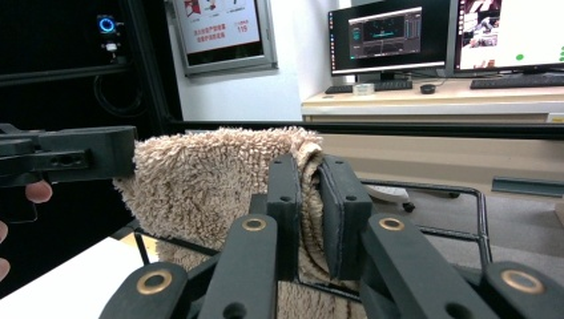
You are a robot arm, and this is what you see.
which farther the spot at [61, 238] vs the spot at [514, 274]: the spot at [61, 238]
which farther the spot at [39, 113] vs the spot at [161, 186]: the spot at [39, 113]
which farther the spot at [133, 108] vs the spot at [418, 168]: the spot at [133, 108]
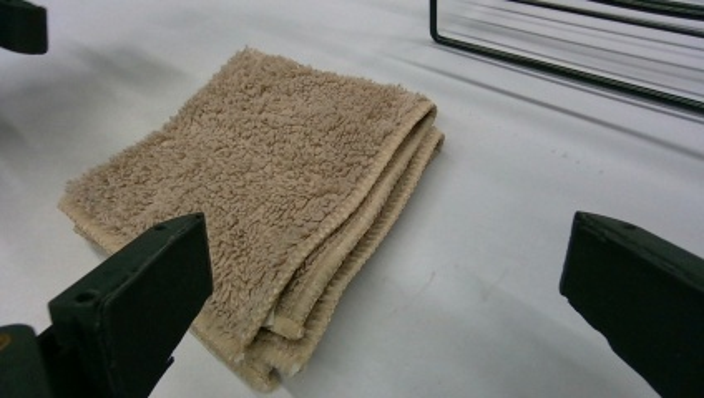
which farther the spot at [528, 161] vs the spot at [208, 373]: the spot at [528, 161]
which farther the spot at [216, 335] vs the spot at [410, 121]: the spot at [410, 121]
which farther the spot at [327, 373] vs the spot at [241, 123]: the spot at [241, 123]
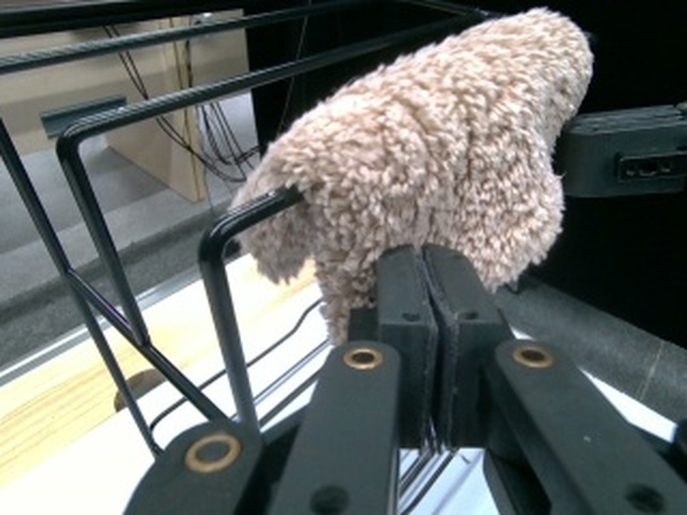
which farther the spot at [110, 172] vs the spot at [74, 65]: the spot at [110, 172]
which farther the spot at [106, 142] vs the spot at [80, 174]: the spot at [106, 142]
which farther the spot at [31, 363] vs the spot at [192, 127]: the spot at [192, 127]
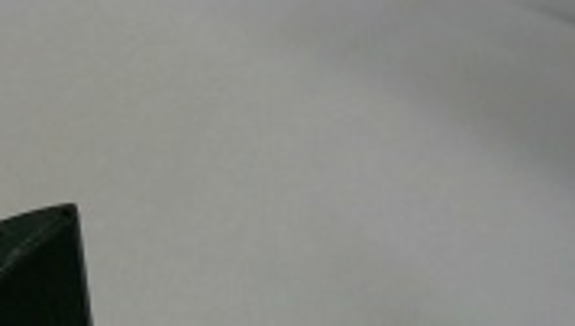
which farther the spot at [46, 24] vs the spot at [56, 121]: the spot at [46, 24]
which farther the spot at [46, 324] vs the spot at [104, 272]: the spot at [104, 272]
